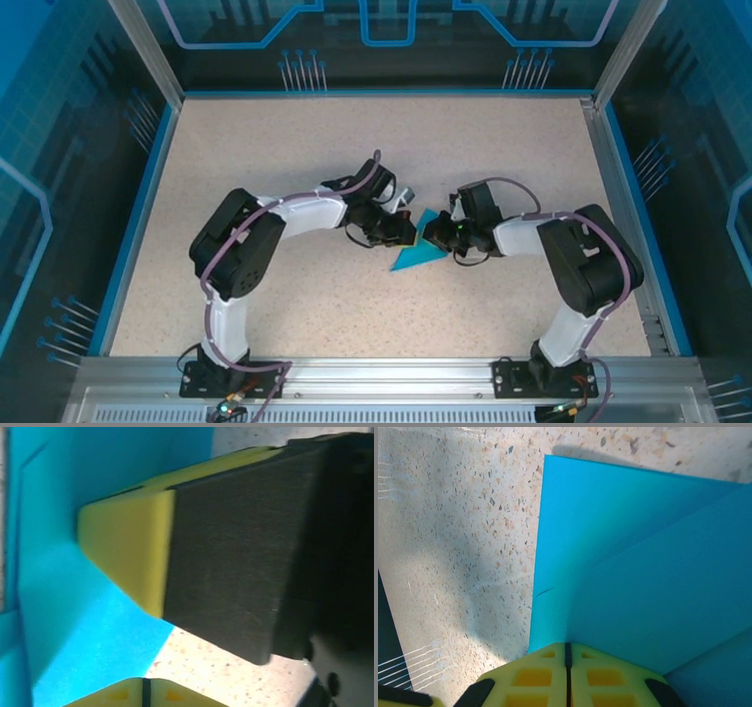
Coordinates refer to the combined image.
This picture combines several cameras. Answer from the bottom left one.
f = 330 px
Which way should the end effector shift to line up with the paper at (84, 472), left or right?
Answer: Left
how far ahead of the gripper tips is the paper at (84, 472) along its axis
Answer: 1.7 inches
